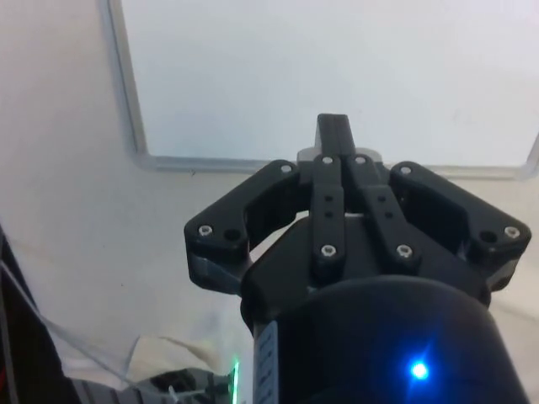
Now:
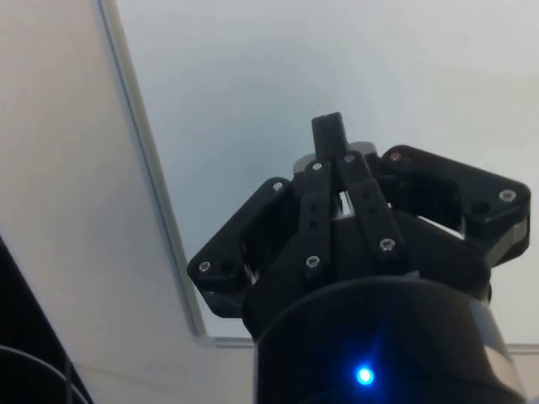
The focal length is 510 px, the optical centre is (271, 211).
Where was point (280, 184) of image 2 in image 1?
moved
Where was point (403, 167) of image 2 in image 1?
moved
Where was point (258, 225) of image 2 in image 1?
moved
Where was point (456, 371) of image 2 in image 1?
on the gripper
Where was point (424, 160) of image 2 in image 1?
moved
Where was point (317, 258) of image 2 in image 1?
moved
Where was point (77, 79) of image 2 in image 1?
out of view
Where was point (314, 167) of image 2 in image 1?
moved
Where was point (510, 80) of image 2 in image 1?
out of view
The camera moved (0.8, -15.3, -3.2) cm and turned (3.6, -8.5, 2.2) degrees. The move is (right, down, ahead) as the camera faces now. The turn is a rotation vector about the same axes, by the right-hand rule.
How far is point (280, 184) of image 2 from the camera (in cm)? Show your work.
In image 1: it moved, so can't triangulate
Estimated depth ≈ 18.7 cm
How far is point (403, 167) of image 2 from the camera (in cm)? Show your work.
In image 1: it moved, so can't triangulate
Estimated depth ≈ 18.1 cm
